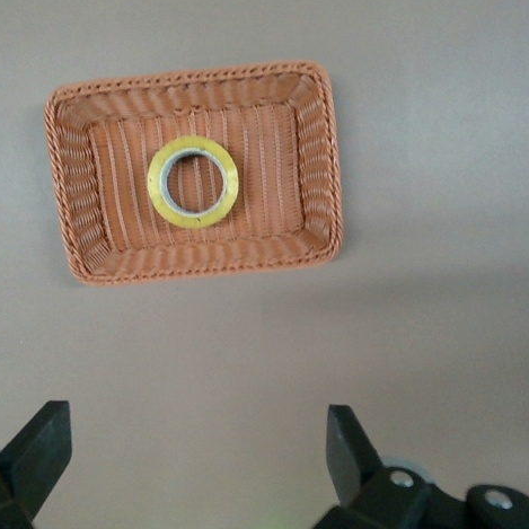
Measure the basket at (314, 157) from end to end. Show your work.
Real size ≈ 34.6 cm
Endpoints: (55, 187), (338, 159)
Size in pixels = √((338 − 55)² + (187 − 159)²) = 284 px
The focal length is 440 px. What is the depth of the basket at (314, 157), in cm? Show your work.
Depth = focal length × real size ÷ size in pixels = 440 × 34.6 ÷ 284 = 53.6 cm
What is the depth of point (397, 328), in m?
0.623
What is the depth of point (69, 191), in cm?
54.1
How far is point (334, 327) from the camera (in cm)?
62.2
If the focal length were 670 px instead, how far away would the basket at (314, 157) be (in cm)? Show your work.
Depth = focal length × real size ÷ size in pixels = 670 × 34.6 ÷ 284 = 81.6 cm
